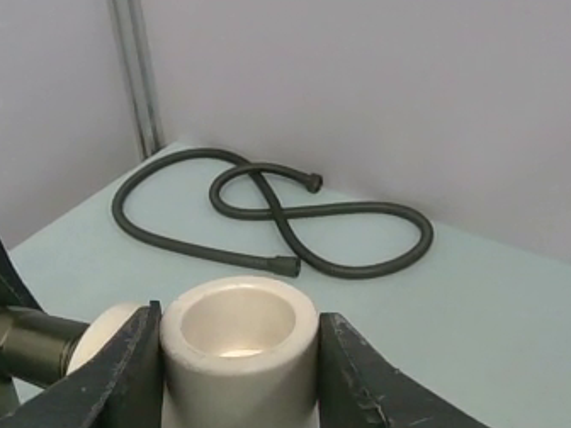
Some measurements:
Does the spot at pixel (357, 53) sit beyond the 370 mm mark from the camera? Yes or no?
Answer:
yes
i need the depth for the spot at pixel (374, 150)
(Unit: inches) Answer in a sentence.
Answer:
The spot at pixel (374, 150) is at a depth of 30.7 in.
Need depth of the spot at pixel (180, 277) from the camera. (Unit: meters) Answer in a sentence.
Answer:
The spot at pixel (180, 277) sits 0.721 m from the camera.
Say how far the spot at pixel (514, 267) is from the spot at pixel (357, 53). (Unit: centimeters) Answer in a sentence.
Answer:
Measured point to point, the spot at pixel (514, 267) and the spot at pixel (357, 53) are 28.0 cm apart.
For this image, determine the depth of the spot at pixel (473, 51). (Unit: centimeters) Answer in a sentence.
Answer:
The camera is separated from the spot at pixel (473, 51) by 65.3 cm.
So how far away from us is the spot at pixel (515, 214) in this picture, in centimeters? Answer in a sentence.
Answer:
The spot at pixel (515, 214) lies at roughly 71.6 cm from the camera.
